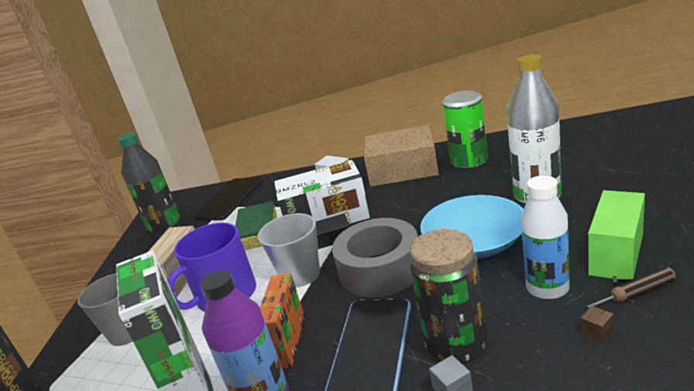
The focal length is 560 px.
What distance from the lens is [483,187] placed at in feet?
2.970

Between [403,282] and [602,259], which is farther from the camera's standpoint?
[403,282]

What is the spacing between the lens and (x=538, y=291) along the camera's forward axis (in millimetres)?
650

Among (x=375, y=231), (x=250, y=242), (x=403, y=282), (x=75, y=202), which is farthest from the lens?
(x=75, y=202)

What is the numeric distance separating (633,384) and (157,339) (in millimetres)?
446

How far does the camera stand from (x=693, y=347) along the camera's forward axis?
547 millimetres

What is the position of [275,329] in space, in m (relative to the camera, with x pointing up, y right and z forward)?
(-0.147, -0.079, 0.610)

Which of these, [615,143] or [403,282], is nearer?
[403,282]

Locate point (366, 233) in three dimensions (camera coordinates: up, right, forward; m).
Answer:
(-0.053, 0.028, 0.782)

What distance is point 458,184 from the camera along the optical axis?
932mm

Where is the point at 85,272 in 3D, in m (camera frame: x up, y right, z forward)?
(-0.286, -0.971, 2.064)

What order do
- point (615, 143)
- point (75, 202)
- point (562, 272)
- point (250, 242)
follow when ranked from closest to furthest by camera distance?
point (562, 272), point (250, 242), point (615, 143), point (75, 202)

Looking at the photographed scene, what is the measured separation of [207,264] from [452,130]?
18.50 inches

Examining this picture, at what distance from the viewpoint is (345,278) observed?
0.730m

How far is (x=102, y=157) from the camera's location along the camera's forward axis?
6.421 ft

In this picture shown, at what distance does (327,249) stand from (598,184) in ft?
1.384

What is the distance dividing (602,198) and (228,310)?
1.562 ft

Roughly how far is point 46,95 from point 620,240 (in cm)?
171.1

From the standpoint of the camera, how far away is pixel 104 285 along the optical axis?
75.6cm

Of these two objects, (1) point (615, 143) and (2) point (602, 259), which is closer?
(2) point (602, 259)

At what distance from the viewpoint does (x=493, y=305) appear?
2.163 ft

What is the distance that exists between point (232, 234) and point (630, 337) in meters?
0.510

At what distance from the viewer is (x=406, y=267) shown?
0.711 m
